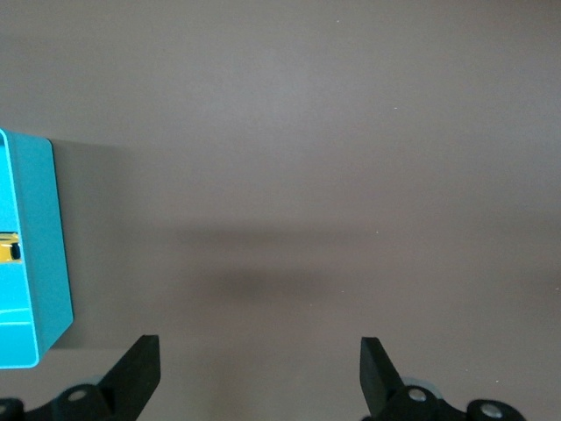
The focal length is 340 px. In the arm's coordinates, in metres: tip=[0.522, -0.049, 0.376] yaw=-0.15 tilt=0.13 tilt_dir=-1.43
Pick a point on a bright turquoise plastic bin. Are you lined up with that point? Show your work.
Bright turquoise plastic bin: at (36, 306)
Where the gripper would land: (267, 204)
Offset right in the picture ~ -0.314 m
Offset up in the picture ~ -0.114 m
Picture right, in the arm's axes = (cos(yaw), sin(yaw)) = (cos(-0.15), sin(-0.15)) = (0.989, -0.149)
Picture up, in the arm's axes = (-sin(yaw), cos(yaw)) = (0.149, 0.989)
Move = offset right * picture right + offset up * picture up = -0.314 * (0.989, -0.149) + (-0.114) * (0.149, 0.989) = (-0.328, -0.066) m
New position = tip + move = (0.522, -0.049) + (-0.328, -0.066) = (0.194, -0.115) m
Length of the move = sqrt((-0.328)**2 + (-0.066)**2) = 0.335 m
Lined up (within 0.02 m)? 0.335 >= 0.02, so no
